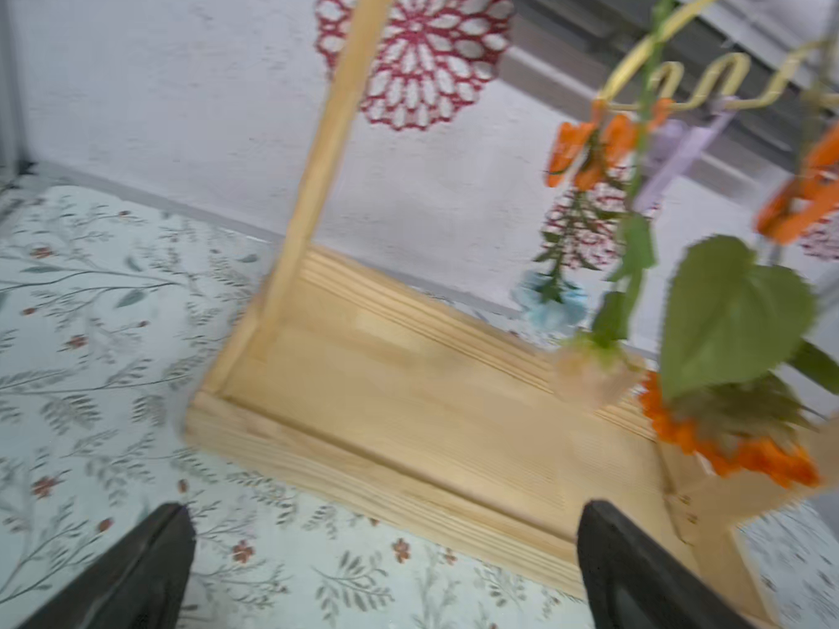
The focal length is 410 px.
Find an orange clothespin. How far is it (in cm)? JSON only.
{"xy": [825, 183], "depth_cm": 17.8}
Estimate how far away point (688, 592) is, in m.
0.065
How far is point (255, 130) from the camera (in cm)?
47.3
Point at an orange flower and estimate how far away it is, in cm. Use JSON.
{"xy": [759, 456], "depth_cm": 22.6}
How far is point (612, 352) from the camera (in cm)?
34.0
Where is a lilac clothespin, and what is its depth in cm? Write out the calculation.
Location: (685, 145)
Edge pixels: (656, 136), (690, 166)
Apparent size = √((690 − 656)² + (166 − 136)²) = 45 px
Real size ≈ 2.9 cm
Distance from the camera = focal length × real size / apparent size = 410 × 2.9 / 45 = 26.4 cm
